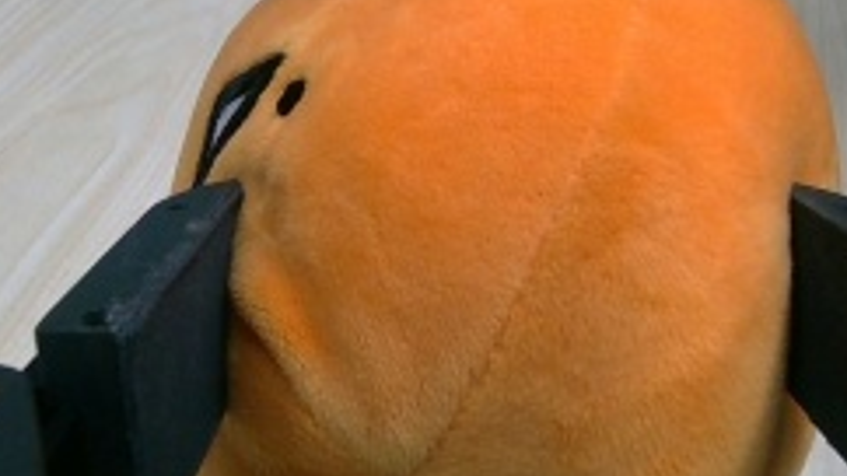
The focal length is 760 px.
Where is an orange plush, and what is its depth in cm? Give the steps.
Location: (512, 113)
Edge pixels: (236, 245), (786, 239)
Apparent size = sqrt((786 - 236)**2 + (245 - 239)**2) = 550 px
Actual size ~ 5.7 cm
Depth = focal length * actual size / apparent size = 760 * 5.7 / 550 = 7.9 cm
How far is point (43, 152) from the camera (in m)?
0.222
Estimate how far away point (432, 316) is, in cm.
6.8
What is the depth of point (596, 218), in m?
0.069
